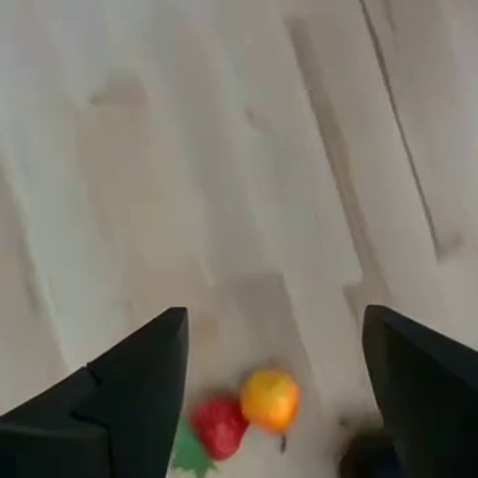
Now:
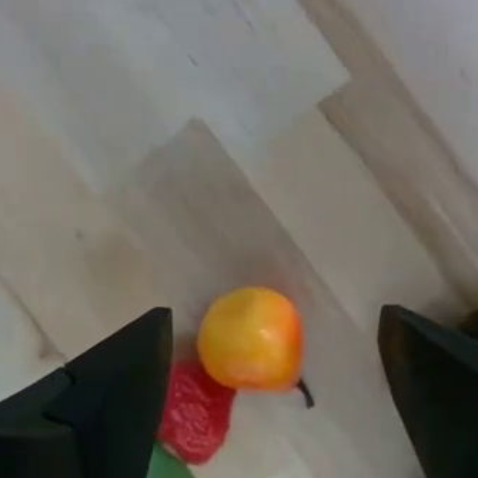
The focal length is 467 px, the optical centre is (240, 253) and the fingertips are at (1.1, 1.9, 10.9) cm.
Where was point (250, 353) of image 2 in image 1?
[269, 406]
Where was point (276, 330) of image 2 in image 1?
[287, 399]
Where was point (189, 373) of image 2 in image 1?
[231, 405]
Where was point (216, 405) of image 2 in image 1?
[238, 428]
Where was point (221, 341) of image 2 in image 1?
[256, 396]
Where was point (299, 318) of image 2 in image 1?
[299, 399]
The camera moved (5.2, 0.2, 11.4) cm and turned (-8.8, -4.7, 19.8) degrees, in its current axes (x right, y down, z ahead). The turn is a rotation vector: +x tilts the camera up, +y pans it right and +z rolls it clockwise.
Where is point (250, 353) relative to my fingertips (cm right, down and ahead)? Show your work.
In image 1: (269, 406)
Lens distortion: small
Without the rotation = (269, 406) rotated by (8.8, 4.7, -19.8) degrees = (342, 308)
Disparity in x = 342 − 250 = 92 px
Pixels from centre = 342 − 240 = 102 px
Depth = (focal length × move right − pixels from centre × move ahead) ÷ disparity = (467 × 5.2 − 102 × 11.4) ÷ 92 = (2428.4 − 1162.8) ÷ 92 = 1265.6 ÷ 92 = 13.8 cm
Right of the camera = (x − centre x) × depth ÷ focal length = (250 − 240) × 13.8 ÷ 467 = 0.3 cm
Down from the camera = (y − centre y) × depth ÷ focal length = (353 − 253) × 13.8 ÷ 467 = 3.0 cm
From the fingertips = (right, down, depth) − fingertips = (0.3, 3.0, 13.8) − (1.1, 1.9, 10.9) = (-0.8, 1.1, 2.9) cm
Would the fingertips close on that exact spot? no
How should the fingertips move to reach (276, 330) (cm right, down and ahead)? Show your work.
In image 1: (287, 399)
Lens distortion: small
Without the rotation = (287, 399) rotated by (8.8, 4.7, -19.8) degrees = (357, 296)
Disparity in x = 357 − 276 = 81 px
Pixels from centre = 357 − 240 = 117 px
Depth = (focal length × move right − pixels from centre × move ahead) ÷ disparity = (467 × 5.2 − 117 × 11.4) ÷ 81 = (2428.4 − 1333.8) ÷ 81 = 1094.6 ÷ 81 = 13.5 cm
Right of the camera = (x − centre x) × depth ÷ focal length = (276 − 240) × 13.5 ÷ 467 = 1.0 cm
Down from the camera = (y − centre y) × depth ÷ focal length = (330 − 253) × 13.5 ÷ 467 = 2.2 cm
From the fingertips = (right, down, depth) − fingertips = (1.0, 2.2, 13.5) − (1.1, 1.9, 10.9) = (-0.1, 0.3, 2.6) cm
Would the fingertips close on that exact spot? no
